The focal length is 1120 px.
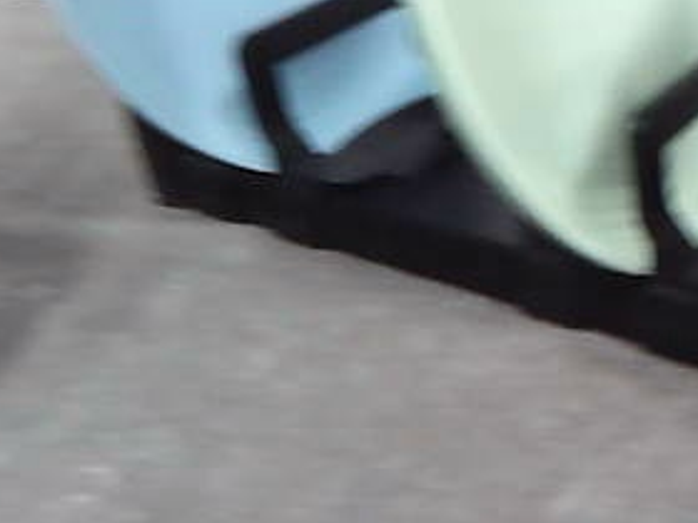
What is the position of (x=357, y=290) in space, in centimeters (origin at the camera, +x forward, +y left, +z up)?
(40.8, -0.3, -1.0)

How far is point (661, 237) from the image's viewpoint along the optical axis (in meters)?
0.34

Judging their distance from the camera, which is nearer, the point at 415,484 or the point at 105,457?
the point at 415,484

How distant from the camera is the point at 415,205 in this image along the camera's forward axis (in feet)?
1.42

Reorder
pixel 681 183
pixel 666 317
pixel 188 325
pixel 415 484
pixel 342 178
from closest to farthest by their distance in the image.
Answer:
pixel 415 484, pixel 666 317, pixel 681 183, pixel 188 325, pixel 342 178

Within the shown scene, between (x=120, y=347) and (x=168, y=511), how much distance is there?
92 millimetres

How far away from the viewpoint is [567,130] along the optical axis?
1.176 feet

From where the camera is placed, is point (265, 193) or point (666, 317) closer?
point (666, 317)

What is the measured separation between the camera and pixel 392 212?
40.8 cm

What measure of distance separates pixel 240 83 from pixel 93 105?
167 millimetres

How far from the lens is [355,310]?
1.303 feet

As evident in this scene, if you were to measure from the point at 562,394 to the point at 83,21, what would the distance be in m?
0.21

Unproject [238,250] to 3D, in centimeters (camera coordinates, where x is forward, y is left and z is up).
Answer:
(44.7, 4.2, 0.4)

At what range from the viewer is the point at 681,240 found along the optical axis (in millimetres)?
337

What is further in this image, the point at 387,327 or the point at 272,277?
the point at 272,277

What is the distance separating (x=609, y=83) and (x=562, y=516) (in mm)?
159

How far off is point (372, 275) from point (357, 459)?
0.10 metres

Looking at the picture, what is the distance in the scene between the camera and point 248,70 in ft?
1.40

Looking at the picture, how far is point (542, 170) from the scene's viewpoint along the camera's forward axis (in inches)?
13.09

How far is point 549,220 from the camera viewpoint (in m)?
0.32

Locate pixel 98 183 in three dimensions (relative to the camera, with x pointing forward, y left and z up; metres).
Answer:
(0.521, 0.107, 0.034)

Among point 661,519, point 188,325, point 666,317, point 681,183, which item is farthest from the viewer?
point 188,325

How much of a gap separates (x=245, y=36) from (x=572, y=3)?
123mm
